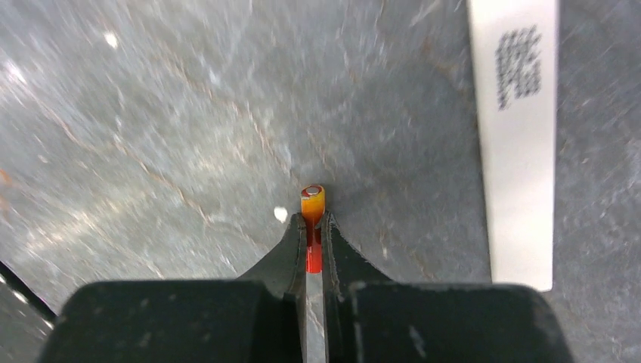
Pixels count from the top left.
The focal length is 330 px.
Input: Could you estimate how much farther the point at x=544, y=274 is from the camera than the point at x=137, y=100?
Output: 2.7 cm
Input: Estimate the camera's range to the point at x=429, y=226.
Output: 15.6 cm
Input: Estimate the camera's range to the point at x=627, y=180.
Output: 14.3 cm
